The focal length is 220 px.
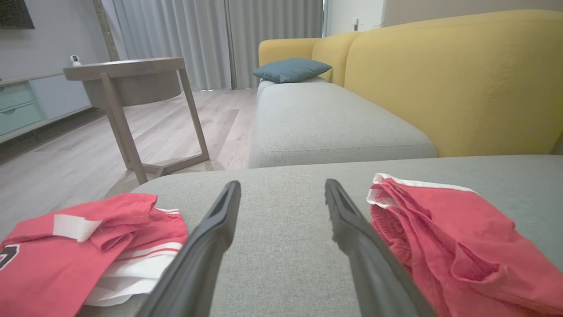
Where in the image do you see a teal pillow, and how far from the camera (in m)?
[291,69], 1.608 m

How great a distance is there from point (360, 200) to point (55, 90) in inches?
102.20

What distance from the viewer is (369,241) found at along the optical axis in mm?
70

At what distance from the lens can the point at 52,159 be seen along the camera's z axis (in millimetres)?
1394

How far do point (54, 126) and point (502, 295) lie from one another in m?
3.163

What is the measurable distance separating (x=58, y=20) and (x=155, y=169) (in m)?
2.444

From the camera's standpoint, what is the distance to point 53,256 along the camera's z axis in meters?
0.215

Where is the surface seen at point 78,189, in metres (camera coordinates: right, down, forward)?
(-1.046, 0.115, 1.064)

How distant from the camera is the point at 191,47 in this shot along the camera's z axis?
10.823ft

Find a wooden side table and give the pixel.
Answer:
(127, 83)

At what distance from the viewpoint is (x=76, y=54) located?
7.572 feet

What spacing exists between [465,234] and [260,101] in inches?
45.16

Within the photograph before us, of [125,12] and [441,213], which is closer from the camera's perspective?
[441,213]

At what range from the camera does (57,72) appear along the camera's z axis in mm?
1759

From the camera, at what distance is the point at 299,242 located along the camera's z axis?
25.9 centimetres

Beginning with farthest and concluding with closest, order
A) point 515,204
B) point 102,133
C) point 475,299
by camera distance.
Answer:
point 102,133 → point 515,204 → point 475,299

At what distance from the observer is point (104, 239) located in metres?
0.224

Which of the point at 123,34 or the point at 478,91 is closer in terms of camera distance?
the point at 478,91

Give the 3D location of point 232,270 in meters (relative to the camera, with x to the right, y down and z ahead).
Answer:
(-0.053, 0.111, 0.232)
